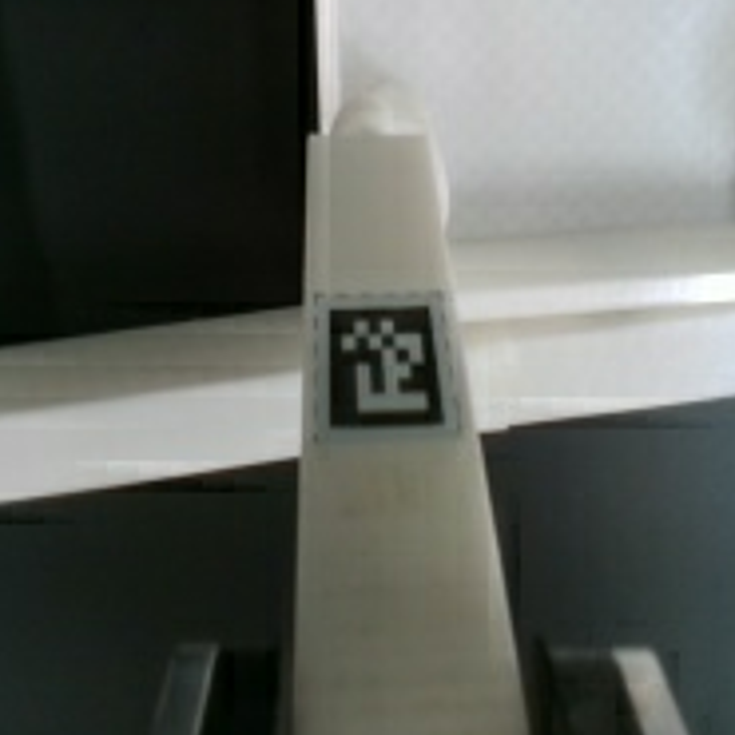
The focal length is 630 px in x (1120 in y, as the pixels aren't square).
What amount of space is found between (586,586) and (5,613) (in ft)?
0.860

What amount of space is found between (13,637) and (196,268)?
0.134 metres

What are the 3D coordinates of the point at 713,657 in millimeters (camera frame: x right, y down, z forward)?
(173, 81, 315)

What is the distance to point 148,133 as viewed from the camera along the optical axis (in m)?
0.223

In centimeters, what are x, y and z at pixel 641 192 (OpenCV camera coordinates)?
(10.6, -3.8, 24.4)

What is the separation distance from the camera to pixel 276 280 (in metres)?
0.243

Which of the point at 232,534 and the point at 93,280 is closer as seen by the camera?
the point at 93,280

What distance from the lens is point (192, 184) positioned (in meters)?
0.230

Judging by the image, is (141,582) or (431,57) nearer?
(431,57)

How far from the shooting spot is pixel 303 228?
0.783 feet

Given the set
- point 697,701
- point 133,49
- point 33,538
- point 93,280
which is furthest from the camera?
point 697,701

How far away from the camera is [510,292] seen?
0.722ft

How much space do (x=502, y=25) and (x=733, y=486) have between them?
0.549 ft

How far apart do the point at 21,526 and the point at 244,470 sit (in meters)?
0.094

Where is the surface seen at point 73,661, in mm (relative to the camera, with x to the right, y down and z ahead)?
(-133, 75, 287)

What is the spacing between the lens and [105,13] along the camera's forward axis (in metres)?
0.211

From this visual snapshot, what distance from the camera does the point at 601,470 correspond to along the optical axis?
27.9cm

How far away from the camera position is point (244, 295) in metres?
0.243

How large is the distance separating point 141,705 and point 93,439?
10.7 cm

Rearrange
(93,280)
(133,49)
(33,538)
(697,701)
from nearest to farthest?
(133,49) < (93,280) < (33,538) < (697,701)

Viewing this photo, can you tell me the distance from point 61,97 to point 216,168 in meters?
0.053

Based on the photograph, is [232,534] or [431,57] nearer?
[431,57]

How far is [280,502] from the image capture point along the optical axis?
27.1 centimetres
